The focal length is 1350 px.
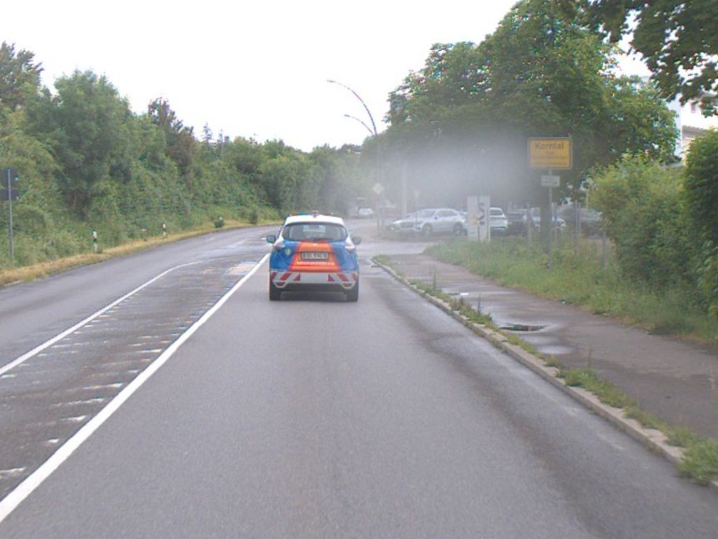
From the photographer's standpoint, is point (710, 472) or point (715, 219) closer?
point (710, 472)

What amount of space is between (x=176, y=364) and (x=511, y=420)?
199 inches

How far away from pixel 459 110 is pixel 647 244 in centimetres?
3053

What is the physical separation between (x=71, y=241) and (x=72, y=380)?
46.1 metres

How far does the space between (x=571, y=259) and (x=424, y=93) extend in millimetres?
27473

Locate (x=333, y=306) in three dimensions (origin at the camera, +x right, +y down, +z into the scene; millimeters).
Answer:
(-462, 636, 24304)

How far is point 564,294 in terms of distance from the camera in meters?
24.1

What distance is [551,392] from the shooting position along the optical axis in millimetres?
12347

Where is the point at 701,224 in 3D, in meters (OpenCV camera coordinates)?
(5.18, -0.65, 20.36)

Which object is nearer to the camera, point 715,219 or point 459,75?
point 715,219

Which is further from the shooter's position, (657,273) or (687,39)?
(657,273)

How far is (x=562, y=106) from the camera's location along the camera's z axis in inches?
2123

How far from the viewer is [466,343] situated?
55.5ft

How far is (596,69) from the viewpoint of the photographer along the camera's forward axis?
177ft

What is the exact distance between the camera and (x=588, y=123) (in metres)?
54.2

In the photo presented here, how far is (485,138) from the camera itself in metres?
54.1

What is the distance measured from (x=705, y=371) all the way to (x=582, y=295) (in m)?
10.3

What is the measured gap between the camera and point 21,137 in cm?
7496

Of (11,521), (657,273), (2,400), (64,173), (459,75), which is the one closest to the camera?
(11,521)

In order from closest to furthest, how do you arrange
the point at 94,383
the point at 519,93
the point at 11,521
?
the point at 11,521 < the point at 94,383 < the point at 519,93

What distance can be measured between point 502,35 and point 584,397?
4354cm

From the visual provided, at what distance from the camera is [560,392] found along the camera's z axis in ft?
40.7

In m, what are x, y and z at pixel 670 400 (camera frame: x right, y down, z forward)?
(2.59, 1.03, 11.23)
